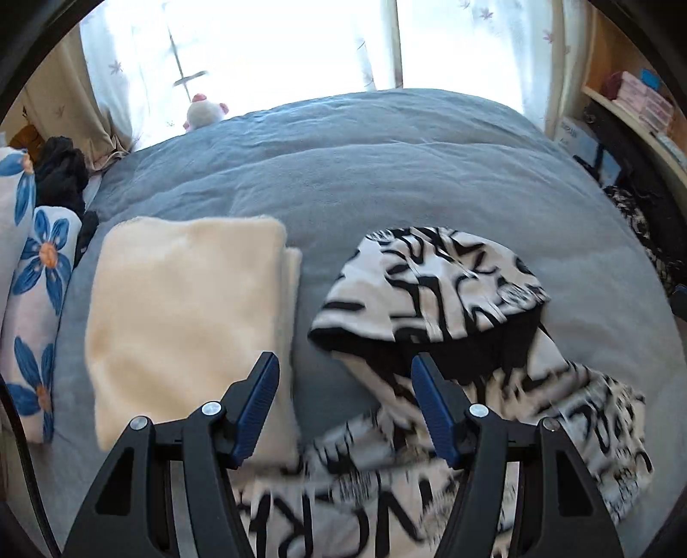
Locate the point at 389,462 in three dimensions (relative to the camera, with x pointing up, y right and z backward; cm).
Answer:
(-16.2, 4.7, -21.7)

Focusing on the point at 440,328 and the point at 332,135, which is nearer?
the point at 440,328

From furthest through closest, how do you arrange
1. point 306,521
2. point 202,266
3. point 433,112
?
point 433,112, point 202,266, point 306,521

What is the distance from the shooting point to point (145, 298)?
226mm

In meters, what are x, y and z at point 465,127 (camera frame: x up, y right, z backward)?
(0.418, 0.311, -0.521)

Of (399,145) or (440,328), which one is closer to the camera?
(440,328)

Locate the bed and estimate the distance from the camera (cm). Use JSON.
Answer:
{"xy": [387, 171], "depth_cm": 42.7}

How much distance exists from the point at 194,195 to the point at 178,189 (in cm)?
6.5

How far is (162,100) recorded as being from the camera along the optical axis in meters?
0.562

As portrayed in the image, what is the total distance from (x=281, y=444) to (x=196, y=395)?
0.084 m

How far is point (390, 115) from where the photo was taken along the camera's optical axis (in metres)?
0.557

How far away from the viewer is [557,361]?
0.775 feet

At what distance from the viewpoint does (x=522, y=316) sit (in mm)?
261

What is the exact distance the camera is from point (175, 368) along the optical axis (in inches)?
7.95

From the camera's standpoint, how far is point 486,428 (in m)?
0.065

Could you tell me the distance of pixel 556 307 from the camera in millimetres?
289

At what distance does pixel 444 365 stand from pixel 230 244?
25.5cm

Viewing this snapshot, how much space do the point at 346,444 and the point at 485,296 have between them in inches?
8.46
